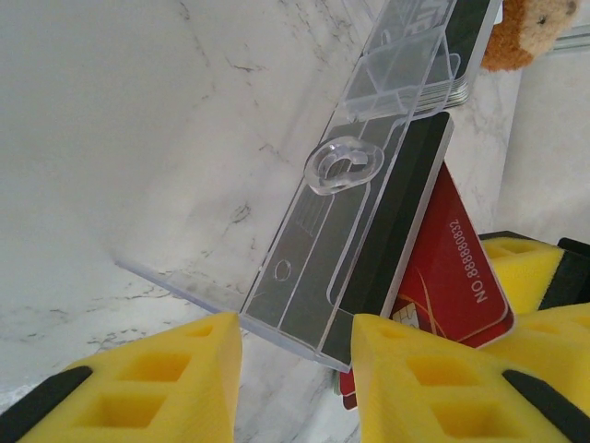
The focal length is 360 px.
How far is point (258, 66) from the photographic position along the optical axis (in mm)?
180

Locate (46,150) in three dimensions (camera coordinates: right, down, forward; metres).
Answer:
(-0.081, -0.023, 0.117)

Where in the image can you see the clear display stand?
(370, 158)

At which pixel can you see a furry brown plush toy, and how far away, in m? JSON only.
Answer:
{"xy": [534, 32], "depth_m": 0.361}

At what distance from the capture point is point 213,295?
0.180 meters

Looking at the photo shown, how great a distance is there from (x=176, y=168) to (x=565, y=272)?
0.157 metres

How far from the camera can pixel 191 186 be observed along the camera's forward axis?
0.161m

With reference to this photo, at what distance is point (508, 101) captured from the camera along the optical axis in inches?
24.67

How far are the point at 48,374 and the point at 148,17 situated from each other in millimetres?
135

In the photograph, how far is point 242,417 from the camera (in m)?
0.211

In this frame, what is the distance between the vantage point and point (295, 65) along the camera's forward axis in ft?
0.659

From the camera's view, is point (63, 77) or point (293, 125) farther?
point (293, 125)

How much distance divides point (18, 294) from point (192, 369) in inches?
3.49

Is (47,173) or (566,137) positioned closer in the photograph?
(47,173)

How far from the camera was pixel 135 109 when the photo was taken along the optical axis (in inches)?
5.37

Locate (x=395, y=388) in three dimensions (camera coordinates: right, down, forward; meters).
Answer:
(0.017, 0.028, 0.059)

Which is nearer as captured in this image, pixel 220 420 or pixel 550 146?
pixel 220 420

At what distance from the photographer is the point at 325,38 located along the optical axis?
0.714 ft

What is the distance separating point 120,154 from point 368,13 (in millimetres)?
202
